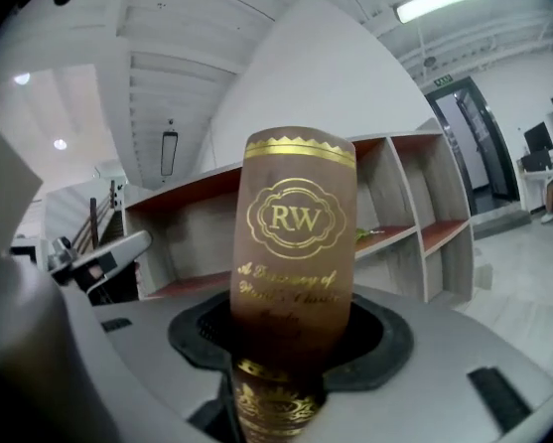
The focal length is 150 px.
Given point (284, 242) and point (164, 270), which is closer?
point (284, 242)

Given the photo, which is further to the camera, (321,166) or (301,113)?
(301,113)

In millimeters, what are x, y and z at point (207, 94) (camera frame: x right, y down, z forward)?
(-894, -1525, 1402)

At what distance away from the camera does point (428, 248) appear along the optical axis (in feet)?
0.75

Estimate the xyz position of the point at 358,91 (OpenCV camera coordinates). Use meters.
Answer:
(0.362, -0.583, 0.471)

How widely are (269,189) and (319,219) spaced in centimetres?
2.6

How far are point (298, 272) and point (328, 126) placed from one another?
0.80 meters

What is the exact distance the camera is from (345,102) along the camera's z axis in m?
0.53

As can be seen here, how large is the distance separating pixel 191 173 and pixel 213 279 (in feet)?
11.61

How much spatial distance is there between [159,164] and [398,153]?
355.4 cm

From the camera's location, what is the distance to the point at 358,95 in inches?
18.81

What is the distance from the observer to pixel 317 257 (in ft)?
0.20

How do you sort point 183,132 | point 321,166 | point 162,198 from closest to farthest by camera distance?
point 321,166, point 162,198, point 183,132

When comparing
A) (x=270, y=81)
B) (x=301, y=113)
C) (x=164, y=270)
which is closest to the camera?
(x=164, y=270)

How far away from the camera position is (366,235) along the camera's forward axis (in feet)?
1.00

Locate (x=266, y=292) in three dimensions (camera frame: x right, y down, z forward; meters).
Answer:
(-0.005, 0.032, 0.065)

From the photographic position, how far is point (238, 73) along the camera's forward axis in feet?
3.70

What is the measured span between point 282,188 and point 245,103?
151.4 centimetres

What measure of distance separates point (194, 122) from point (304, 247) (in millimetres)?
2568

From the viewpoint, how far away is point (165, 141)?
1.54 metres

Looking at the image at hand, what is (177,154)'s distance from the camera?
238.3cm

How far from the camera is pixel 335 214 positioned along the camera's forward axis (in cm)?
6.4

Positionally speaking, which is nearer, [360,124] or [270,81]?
[360,124]
